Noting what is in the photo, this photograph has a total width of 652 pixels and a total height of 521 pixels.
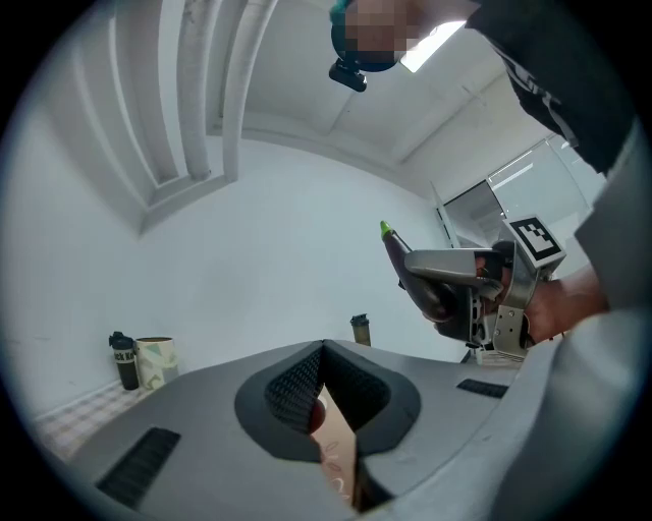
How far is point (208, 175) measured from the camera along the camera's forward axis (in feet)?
2.467

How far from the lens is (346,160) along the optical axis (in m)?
1.653

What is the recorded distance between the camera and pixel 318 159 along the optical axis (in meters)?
1.233

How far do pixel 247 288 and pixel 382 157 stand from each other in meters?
2.666

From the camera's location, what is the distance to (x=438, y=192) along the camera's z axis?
2.120 meters

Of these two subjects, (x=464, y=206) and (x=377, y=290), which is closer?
(x=377, y=290)

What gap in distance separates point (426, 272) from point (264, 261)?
0.769 meters

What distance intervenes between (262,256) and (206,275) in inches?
11.60

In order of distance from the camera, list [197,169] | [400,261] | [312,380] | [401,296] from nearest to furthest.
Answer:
[312,380], [400,261], [197,169], [401,296]

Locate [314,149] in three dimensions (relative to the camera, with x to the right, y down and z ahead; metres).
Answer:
(-0.132, -1.220, 1.453)

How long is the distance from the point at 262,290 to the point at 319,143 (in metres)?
1.735

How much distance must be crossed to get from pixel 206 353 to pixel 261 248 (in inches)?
22.90

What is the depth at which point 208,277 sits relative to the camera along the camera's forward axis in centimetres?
62.8

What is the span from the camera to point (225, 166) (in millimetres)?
727

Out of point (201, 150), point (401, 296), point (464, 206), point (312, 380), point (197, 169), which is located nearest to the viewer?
point (312, 380)

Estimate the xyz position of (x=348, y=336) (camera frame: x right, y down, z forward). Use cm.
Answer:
(13.4, 45.0, 85.5)

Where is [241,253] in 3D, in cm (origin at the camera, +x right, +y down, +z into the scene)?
(-43.5, -3.6, 73.4)

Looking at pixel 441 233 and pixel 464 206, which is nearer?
pixel 441 233

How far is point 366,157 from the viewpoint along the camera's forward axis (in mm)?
1903

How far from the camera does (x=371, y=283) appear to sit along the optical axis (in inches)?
41.41

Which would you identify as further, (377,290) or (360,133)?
(360,133)

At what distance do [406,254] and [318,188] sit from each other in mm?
1102

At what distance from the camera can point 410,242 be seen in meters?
1.449
